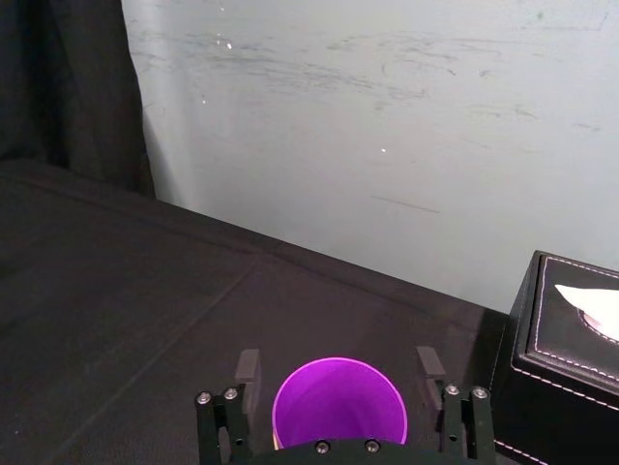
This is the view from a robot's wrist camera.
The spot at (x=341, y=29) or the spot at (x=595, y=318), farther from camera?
the spot at (x=341, y=29)
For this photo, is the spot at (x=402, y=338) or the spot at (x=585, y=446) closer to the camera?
the spot at (x=585, y=446)
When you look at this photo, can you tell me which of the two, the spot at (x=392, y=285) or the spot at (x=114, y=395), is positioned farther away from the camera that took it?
the spot at (x=392, y=285)
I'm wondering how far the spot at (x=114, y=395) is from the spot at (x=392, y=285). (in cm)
28 centimetres
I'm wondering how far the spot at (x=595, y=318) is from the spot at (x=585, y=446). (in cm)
8 centimetres
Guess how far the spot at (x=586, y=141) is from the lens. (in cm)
49 centimetres
